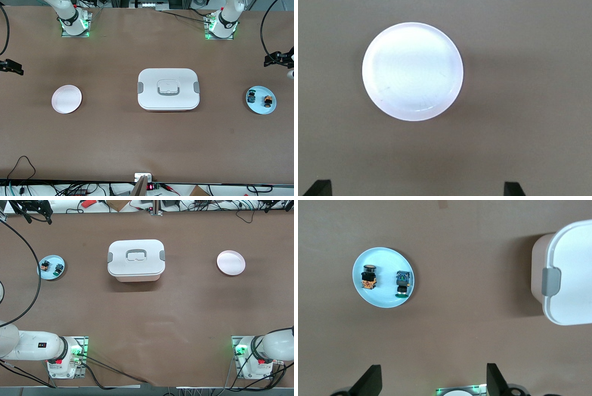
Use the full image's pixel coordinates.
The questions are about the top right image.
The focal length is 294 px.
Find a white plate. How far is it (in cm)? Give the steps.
Location: (413, 70)
Edge pixels: (376, 35), (448, 107)
Size in the image = sqrt((448 - 376)^2 + (107 - 35)^2) = 102 px
Actual size: about 18.5 cm
Distance = focal length * actual size / size in the image = 294 * 18.5 / 102 = 53.3 cm
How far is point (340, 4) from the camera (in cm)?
52.6
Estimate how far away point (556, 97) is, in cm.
56.5
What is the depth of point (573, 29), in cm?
53.6
